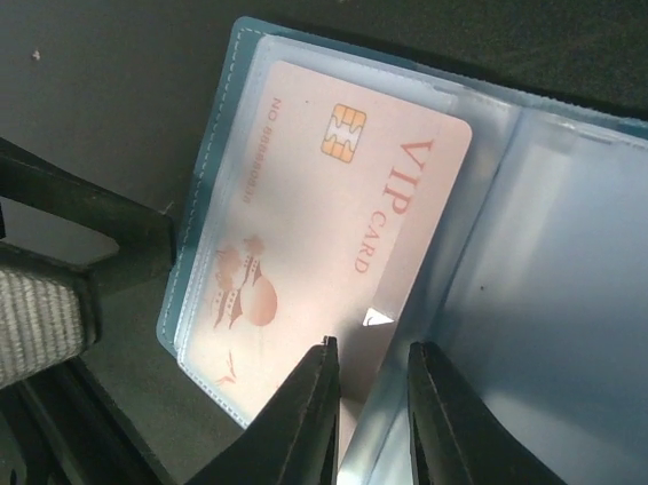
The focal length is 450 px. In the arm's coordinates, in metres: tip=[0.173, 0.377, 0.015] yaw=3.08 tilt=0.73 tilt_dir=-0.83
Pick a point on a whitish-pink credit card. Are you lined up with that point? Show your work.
Whitish-pink credit card: pixel (349, 167)
Where the gripper would land if lowered vertically: (374, 367)
Error right in the image ~ -0.004 m
Error up in the image ~ 0.042 m
Image right, in the arm's axes = (cos(yaw), sin(yaw)) = (cos(3.08), sin(3.08)) = (-0.998, 0.062)
Image up, in the arm's axes = (-sin(yaw), cos(yaw)) = (-0.062, -0.998)
Move = error right * image right + error up * image up = -0.004 * (-0.998, 0.062) + 0.042 * (-0.062, -0.998) = (0.001, -0.042) m
New position = tip + move = (0.173, 0.377) + (0.001, -0.042) = (0.174, 0.335) m
Length of the move = sqrt(0.001**2 + (-0.042)**2) = 0.042 m
Lined up (within 0.02 m)? 0.042 >= 0.02, so no
